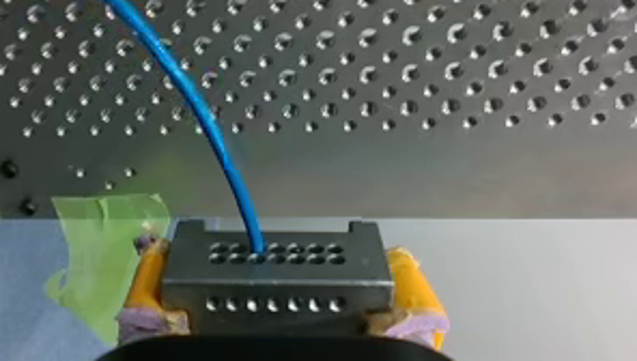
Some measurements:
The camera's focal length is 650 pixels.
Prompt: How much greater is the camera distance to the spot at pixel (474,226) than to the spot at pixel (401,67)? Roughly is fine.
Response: 16cm

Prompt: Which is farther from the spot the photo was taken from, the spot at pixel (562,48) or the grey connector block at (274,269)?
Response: the spot at pixel (562,48)

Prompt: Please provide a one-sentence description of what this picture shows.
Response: A dark grey block with rows of holes sits between two orange finger-like pieces, with a blue cable running into its top and a metal surface covered in holes behind it.

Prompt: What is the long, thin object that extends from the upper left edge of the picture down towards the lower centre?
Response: It is a blue cable.

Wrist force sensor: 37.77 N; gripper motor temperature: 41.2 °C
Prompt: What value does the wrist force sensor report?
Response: The wrist force sensor reports 37.77 N.

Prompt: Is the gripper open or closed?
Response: The gripper appears to be closed around an object.

